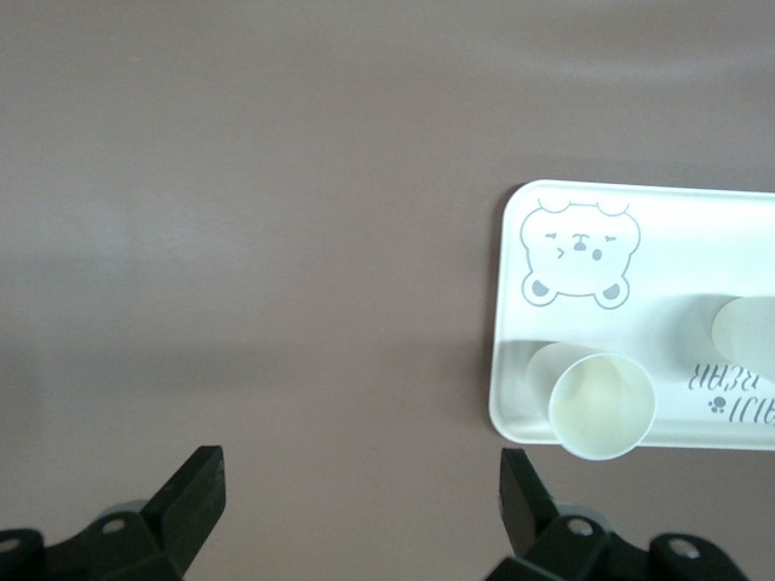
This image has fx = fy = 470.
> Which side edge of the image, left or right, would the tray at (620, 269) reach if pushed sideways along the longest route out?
left
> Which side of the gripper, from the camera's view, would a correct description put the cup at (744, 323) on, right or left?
right
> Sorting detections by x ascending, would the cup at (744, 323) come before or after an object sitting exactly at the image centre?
after
